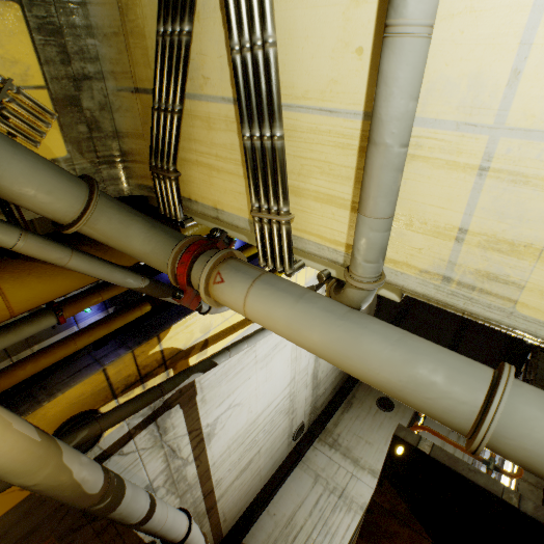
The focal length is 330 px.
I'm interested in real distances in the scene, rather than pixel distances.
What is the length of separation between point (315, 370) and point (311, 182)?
421 inches

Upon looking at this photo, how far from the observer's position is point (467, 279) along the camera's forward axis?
2.23 m

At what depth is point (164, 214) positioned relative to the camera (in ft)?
14.0

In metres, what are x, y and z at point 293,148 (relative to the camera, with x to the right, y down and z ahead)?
(0.18, -1.00, 2.71)

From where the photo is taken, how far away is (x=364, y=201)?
7.20ft

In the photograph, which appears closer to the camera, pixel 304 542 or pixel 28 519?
pixel 28 519

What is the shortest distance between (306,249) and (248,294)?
2.21 ft

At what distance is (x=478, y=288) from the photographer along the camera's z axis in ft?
7.23

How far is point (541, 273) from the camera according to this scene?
1.93 metres

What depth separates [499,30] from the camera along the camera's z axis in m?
1.64

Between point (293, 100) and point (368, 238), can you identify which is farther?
point (293, 100)

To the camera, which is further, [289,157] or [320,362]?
[320,362]

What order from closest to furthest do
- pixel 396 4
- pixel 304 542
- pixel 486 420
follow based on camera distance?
pixel 396 4 → pixel 486 420 → pixel 304 542

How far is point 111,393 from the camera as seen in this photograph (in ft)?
17.6

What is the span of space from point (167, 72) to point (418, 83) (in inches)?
92.6

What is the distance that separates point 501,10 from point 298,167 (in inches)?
59.9

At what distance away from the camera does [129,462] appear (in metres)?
6.20

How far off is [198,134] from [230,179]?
0.55 meters

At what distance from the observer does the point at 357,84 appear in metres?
2.19

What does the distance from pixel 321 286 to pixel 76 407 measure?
704 cm

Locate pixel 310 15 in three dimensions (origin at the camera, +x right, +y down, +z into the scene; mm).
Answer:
(261, -1682, 2206)

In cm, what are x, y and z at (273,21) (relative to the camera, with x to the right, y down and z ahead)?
(2, -169, 228)

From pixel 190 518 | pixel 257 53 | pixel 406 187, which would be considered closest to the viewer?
pixel 406 187
